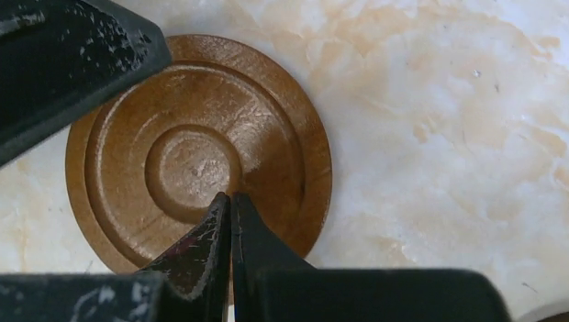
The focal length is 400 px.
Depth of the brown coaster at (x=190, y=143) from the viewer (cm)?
15.8 cm.
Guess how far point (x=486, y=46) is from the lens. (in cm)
15.0 cm.
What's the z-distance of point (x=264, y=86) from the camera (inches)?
6.0 in.
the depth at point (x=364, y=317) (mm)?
33 mm.
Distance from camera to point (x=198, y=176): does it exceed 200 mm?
No.
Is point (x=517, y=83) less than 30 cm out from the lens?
Yes.
